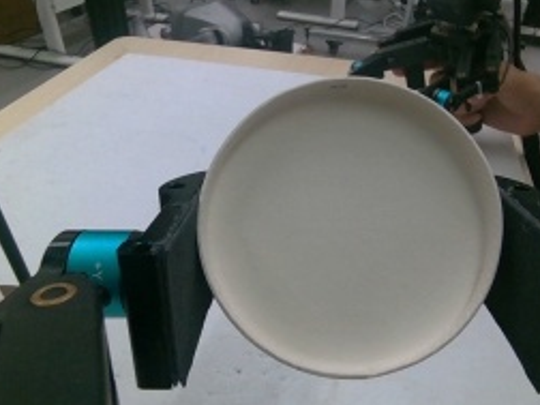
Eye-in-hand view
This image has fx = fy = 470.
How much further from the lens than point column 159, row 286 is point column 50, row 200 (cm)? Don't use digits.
Thirty-two centimetres

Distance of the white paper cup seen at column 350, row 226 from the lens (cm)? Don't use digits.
Nine centimetres

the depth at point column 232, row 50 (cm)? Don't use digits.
Seventy-two centimetres

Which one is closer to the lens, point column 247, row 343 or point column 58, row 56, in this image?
Point column 247, row 343

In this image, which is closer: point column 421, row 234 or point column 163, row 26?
Point column 421, row 234

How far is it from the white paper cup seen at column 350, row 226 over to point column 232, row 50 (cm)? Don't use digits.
Sixty-seven centimetres

